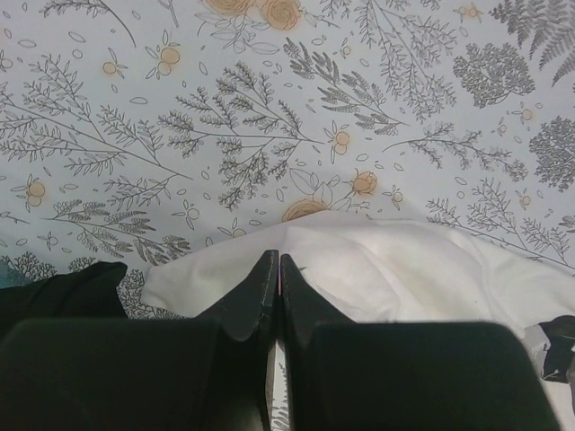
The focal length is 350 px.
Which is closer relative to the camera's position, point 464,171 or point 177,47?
point 177,47

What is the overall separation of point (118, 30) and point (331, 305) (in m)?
0.251

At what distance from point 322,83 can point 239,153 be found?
8.3 cm

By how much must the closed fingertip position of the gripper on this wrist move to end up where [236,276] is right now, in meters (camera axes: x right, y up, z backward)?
(-0.030, -0.023, -0.102)

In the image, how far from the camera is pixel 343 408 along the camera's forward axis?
0.028m

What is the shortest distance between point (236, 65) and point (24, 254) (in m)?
0.199

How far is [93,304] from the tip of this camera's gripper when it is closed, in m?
0.085

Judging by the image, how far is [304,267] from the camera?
9.07 inches

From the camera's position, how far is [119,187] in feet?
0.811

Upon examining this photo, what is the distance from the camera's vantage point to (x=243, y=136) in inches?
10.19

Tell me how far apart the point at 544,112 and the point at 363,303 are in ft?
0.758

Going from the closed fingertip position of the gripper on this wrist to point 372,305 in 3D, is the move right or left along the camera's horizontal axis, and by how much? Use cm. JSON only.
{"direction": "right", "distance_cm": 6.3}

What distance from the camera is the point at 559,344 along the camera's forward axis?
0.305 m

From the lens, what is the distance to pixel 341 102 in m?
0.269

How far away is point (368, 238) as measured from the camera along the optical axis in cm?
24.9

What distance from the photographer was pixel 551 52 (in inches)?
11.59

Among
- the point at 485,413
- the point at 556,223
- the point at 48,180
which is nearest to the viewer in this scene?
the point at 485,413

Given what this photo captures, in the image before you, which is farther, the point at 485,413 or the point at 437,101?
the point at 437,101

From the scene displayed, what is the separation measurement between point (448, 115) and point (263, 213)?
17.0cm

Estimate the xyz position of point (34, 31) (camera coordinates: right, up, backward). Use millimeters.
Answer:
(-166, 126, -235)

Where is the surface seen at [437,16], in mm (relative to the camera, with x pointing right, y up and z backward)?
(126, 161, -278)

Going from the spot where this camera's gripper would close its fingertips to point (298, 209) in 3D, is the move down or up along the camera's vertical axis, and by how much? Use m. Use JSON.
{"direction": "up", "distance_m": 0.025}

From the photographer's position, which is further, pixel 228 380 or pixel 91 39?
pixel 91 39

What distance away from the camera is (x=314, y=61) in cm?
26.5

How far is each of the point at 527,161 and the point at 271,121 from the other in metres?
0.220

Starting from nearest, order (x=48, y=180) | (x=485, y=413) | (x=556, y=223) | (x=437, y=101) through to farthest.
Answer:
(x=485, y=413) → (x=48, y=180) → (x=437, y=101) → (x=556, y=223)

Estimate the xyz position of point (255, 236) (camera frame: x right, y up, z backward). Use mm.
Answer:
(-18, -13, -255)
